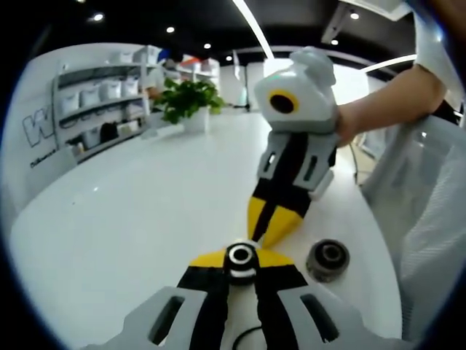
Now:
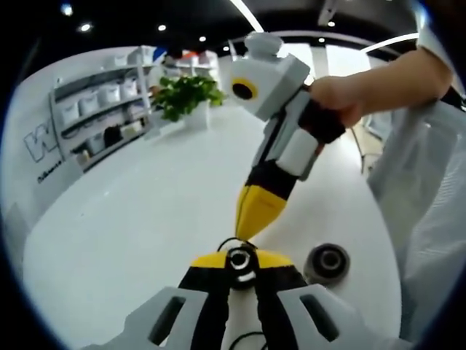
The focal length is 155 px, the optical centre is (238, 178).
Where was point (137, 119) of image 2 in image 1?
[135, 119]
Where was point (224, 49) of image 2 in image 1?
[227, 58]
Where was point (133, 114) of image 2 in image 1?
[131, 114]
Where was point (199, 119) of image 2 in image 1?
[197, 125]
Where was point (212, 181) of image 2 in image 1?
[213, 182]
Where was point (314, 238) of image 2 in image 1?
[314, 235]
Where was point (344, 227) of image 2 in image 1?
[340, 228]
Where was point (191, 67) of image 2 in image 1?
[193, 73]
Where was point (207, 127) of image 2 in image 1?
[205, 132]
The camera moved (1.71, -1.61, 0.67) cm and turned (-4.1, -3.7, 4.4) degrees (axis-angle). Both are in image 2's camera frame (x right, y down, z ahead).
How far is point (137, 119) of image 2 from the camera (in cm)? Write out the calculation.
Match in image 1: (135, 119)
Lens distortion: too large to triangulate
Depth ≈ 222.5 cm
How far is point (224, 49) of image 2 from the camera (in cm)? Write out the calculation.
Match in image 1: (227, 58)
Lens distortion: too large to triangulate
Depth ≈ 378.2 cm
